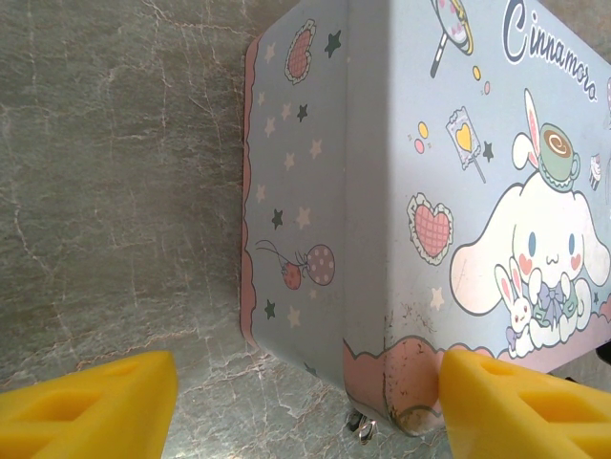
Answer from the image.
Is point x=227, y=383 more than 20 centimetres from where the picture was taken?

No

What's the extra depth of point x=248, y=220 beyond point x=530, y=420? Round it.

7 centimetres

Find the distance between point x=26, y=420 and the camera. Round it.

6 centimetres

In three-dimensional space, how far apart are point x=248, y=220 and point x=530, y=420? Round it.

10 centimetres

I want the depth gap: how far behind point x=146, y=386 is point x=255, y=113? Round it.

5 centimetres

